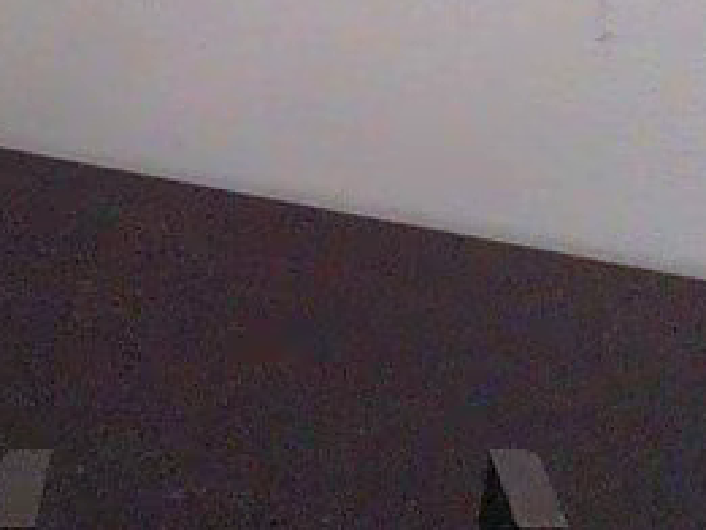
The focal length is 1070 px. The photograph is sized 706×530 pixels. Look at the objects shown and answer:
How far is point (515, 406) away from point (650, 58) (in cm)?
13.9

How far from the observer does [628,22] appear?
39.3 centimetres

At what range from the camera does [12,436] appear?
0.316 m

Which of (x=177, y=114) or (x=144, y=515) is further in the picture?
(x=177, y=114)

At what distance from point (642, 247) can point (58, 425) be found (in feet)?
0.816

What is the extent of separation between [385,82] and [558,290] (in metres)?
0.103

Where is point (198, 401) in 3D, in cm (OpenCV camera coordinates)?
(-4.9, 4.3, 34.2)

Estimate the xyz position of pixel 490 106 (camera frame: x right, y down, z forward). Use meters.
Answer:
(0.053, -0.062, 0.417)

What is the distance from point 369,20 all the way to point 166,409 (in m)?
0.165

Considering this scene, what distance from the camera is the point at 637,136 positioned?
1.376 ft

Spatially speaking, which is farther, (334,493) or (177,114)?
(177,114)

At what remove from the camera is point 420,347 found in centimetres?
38.0

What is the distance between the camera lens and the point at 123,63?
1.377ft

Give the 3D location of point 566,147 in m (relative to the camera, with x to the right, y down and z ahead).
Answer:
(0.082, -0.047, 0.425)

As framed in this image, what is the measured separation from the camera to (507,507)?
0.158 metres

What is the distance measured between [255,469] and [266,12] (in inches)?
6.90

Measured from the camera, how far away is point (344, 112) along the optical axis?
1.393 feet

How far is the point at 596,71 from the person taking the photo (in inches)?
15.96

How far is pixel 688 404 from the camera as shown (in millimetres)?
384

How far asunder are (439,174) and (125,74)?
0.134 meters
